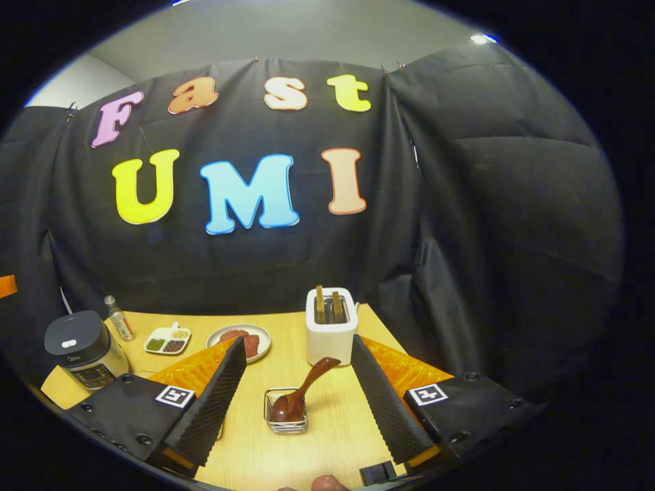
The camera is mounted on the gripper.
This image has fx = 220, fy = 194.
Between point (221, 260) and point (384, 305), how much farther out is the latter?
10.9 inches.

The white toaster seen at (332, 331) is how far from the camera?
18.3 inches.

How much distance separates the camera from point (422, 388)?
2.7 inches.

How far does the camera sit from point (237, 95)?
25.9 inches.

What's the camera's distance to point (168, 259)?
27.0 inches.

